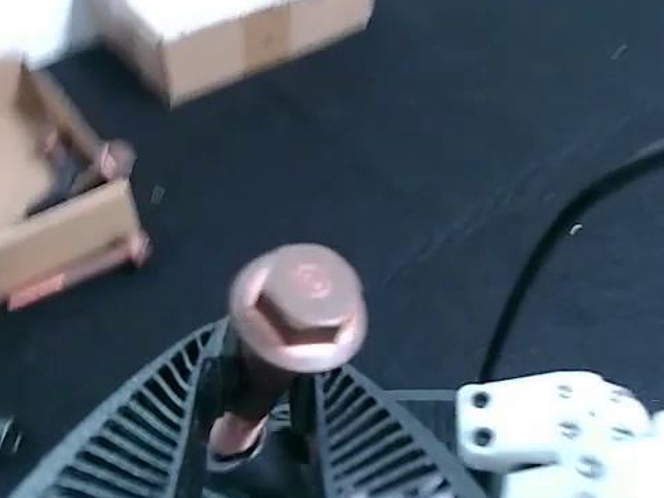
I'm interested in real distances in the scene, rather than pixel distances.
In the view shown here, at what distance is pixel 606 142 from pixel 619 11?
152 mm

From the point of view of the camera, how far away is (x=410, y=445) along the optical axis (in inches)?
3.64

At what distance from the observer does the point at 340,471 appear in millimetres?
89

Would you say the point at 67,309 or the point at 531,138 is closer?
the point at 67,309

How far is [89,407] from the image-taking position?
26.8cm

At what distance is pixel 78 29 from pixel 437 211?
0.307 meters

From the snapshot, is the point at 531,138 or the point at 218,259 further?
the point at 531,138

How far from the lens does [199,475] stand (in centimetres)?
10.2

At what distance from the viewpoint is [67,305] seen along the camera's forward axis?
29.6cm

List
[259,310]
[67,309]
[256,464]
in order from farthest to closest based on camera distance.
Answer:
[67,309], [256,464], [259,310]

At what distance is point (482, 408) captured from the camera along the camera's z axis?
0.138m

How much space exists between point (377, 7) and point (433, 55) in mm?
65

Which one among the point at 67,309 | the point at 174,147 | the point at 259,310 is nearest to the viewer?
the point at 259,310

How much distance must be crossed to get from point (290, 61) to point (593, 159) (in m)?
0.204

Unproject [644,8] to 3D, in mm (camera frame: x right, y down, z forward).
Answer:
(239, -184, 486)

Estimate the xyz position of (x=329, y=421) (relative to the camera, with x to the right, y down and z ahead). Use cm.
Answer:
(0.0, 2.8, 10.1)

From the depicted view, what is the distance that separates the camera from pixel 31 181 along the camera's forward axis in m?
0.338

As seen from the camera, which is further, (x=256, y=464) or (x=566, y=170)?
(x=566, y=170)

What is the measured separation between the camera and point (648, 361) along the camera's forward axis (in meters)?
0.302

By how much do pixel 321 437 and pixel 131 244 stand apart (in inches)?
9.56

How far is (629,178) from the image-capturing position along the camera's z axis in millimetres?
374

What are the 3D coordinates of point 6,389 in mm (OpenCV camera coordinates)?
(-145, 63, 269)

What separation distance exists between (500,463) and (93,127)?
0.323m
